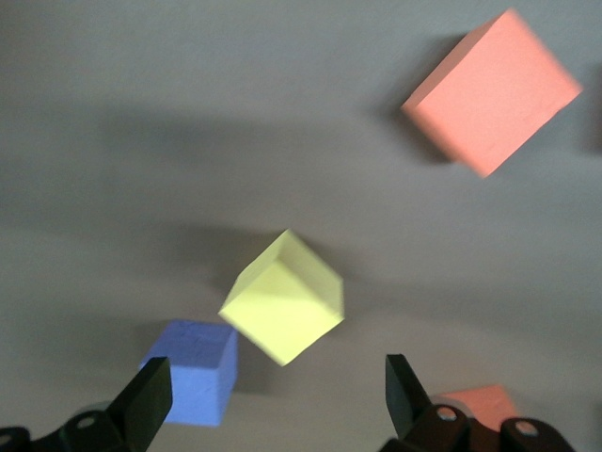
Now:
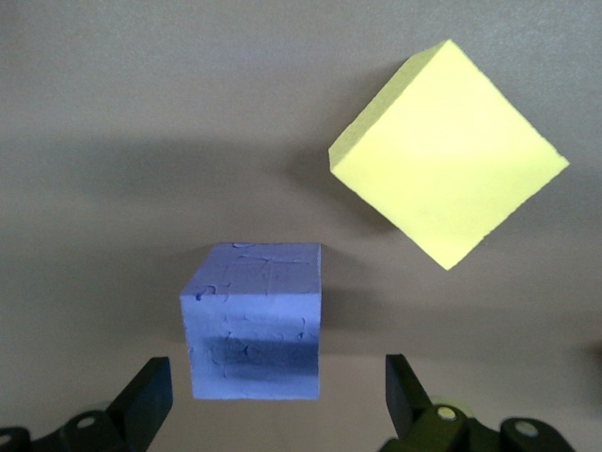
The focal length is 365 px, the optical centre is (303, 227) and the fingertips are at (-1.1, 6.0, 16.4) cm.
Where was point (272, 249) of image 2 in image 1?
[203, 329]
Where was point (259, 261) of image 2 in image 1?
[192, 339]
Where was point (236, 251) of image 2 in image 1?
[180, 330]
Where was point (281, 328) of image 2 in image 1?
[195, 390]
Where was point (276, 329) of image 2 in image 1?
[192, 390]
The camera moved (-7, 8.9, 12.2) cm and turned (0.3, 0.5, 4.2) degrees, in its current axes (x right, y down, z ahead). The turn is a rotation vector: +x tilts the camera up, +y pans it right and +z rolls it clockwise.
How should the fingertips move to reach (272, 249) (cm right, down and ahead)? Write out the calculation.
Match in image 1: (203, 329)
Lens distortion: small
With the camera's turn undone = (203, 329) rotated by (-0.3, -0.5, -4.2) degrees = (207, 339)
Disparity in y = 339 - 249 = 90 px
Pixels from centre = 339 - 227 = 112 px
Depth = (focal length * move down - pixels from centre * move ahead) / disparity = (365 * 8.9 - 112 * 12.2) / 90 = (3248.5 - 1366.4) / 90 = 1882.1 / 90 = 20.9 cm
Right of the camera = (x - centre x) * depth / focal length = (272 - 303) * 20.9 / 365 = -1.8 cm
Down from the camera = (y - centre y) * depth / focal length = (249 - 227) * 20.9 / 365 = 1.3 cm
From the fingertips = (right, down, depth) - fingertips = (-1.8, 1.3, 20.9) - (-1.1, 6.0, 16.4) = (-0.7, -4.7, 4.5) cm
Between the fingers? no
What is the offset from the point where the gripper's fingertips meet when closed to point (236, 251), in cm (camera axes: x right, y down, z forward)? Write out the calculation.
Match in image 1: (180, 330)
Lens distortion: small
With the camera's turn undone = (180, 330) rotated by (-0.3, -0.5, -4.2) degrees = (184, 341)
Disparity in y = 341 - 251 = 90 px
Pixels from centre = 341 - 227 = 114 px
Depth = (focal length * move down - pixels from centre * move ahead) / disparity = (365 * 8.9 - 114 * 12.2) / 90 = (3248.5 - 1390.8) / 90 = 1857.7 / 90 = 20.6 cm
Right of the camera = (x - centre x) * depth / focal length = (236 - 303) * 20.6 / 365 = -3.8 cm
Down from the camera = (y - centre y) * depth / focal length = (251 - 227) * 20.6 / 365 = 1.4 cm
From the fingertips = (right, down, depth) - fingertips = (-3.8, 1.4, 20.6) - (-1.1, 6.0, 16.4) = (-2.7, -4.6, 4.2) cm
Between the fingers? no
